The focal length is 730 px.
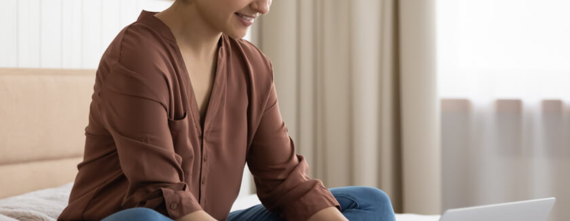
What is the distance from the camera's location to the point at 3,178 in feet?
6.45

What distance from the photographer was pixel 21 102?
1.99 meters

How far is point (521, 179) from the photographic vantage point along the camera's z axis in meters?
3.02

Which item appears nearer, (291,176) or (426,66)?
(291,176)

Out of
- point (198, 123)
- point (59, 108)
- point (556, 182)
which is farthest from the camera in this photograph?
point (556, 182)

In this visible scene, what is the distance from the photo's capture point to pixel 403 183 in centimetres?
314

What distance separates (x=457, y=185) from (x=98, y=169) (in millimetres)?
2202

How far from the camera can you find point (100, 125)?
1.24 metres

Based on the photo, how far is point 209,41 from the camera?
53.7 inches

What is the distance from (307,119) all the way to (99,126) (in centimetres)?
211

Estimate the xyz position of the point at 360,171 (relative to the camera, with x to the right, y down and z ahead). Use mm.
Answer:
(327, 263, 3171)

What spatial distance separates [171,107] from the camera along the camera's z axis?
1239 mm

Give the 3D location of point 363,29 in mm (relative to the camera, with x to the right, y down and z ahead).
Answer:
(336, -348, 3138)

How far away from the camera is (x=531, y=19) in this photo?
2.93 metres

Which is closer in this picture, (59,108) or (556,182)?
(59,108)

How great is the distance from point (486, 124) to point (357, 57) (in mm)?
608

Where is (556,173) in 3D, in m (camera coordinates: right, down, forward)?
(1.10, 0.26, 2.97)

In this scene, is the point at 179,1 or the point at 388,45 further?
the point at 388,45

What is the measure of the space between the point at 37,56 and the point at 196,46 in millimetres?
947

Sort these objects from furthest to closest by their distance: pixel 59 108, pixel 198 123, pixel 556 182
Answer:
pixel 556 182 → pixel 59 108 → pixel 198 123

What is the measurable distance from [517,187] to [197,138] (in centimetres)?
207

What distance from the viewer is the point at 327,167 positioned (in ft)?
10.8

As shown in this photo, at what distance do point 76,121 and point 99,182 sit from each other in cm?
99
